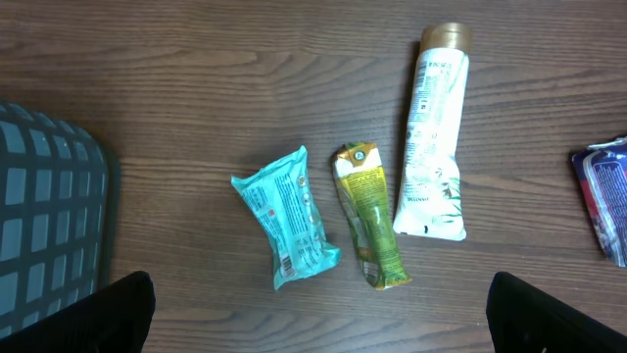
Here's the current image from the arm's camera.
Would turning the camera to the left make the purple packet at (600,162) drift toward the edge of the frame?
Yes.
If this image were projected onto a thin screen and watched from behind the screen, would the purple packet at (600,162) appear to the right or left of the pale green plastic wipes pack?
Left.
